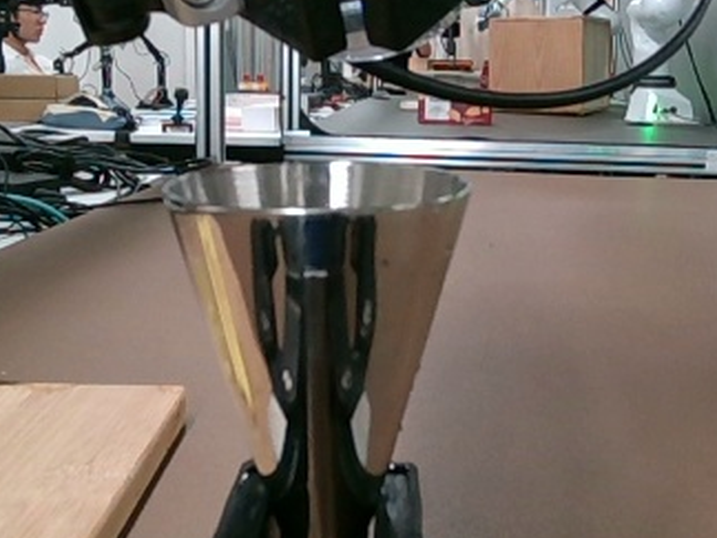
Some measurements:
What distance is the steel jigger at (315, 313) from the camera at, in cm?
Approx. 11.1 centimeters
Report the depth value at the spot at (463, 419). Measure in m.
Approx. 0.449 meters
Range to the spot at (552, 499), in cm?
Approx. 36.8 centimeters
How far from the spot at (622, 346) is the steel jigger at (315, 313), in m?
Approx. 0.487 meters
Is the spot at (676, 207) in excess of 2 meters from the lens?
No
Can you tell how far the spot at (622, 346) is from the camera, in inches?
Approx. 22.1 inches
